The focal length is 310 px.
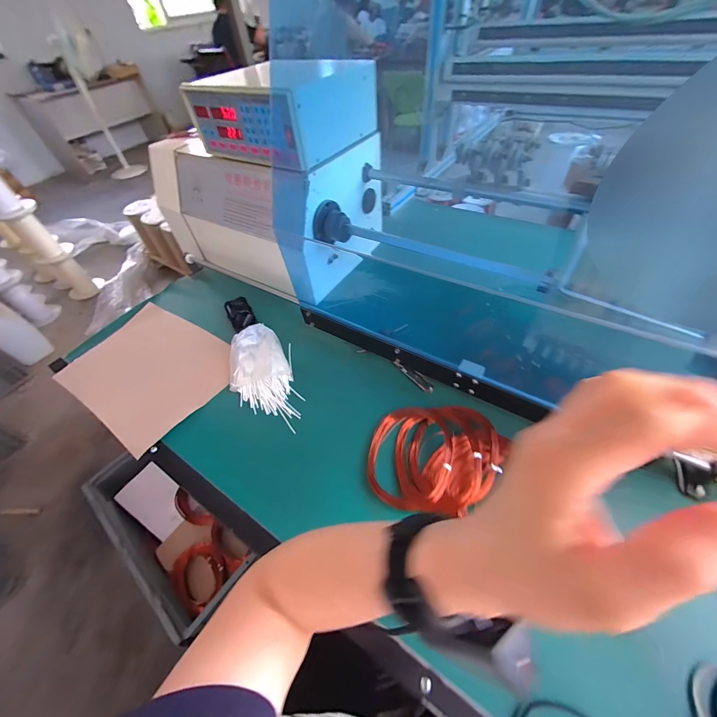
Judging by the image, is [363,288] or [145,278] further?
[145,278]

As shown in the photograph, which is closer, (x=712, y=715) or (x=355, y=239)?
(x=712, y=715)

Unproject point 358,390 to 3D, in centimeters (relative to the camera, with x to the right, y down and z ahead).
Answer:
(0.0, 5.9, 56.6)

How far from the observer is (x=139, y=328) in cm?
75.9

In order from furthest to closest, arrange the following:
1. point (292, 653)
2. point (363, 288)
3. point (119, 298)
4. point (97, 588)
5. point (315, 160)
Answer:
point (119, 298)
point (97, 588)
point (363, 288)
point (315, 160)
point (292, 653)

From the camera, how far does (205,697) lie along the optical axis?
17.8 cm

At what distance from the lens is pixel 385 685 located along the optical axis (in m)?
0.522

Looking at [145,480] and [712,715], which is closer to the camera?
[712,715]

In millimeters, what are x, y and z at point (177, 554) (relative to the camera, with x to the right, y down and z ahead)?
(-562, 609, 961)

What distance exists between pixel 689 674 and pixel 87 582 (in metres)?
1.574

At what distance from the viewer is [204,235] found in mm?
812

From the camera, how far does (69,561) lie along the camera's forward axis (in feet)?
3.635

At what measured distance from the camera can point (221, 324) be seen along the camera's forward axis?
0.821m

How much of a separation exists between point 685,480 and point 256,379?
2.236 feet

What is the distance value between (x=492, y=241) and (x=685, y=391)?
32.02 inches

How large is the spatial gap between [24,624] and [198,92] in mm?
1677

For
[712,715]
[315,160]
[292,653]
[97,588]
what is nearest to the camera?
[292,653]

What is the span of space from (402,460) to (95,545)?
52.23 inches

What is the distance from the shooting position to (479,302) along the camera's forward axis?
27.19 inches

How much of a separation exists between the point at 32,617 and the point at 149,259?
2.171 metres

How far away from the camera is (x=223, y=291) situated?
846 millimetres

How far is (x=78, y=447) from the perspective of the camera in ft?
4.692

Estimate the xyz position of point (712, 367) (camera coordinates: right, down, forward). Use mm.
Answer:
(425, 11, 371)
